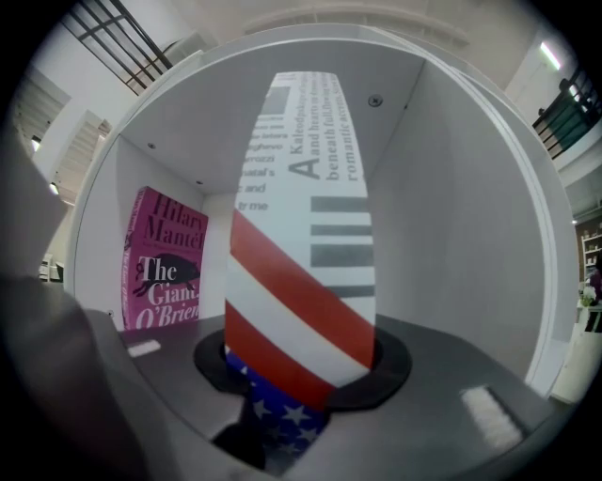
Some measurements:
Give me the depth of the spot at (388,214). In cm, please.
The depth is 16.2 centimeters.
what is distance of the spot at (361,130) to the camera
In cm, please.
13.4 centimeters from the camera.
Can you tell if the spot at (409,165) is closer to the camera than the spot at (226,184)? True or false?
True
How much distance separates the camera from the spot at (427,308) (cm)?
Looks like 8.5 centimeters.
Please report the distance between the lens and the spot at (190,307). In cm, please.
I'd estimate 23.9 centimeters.
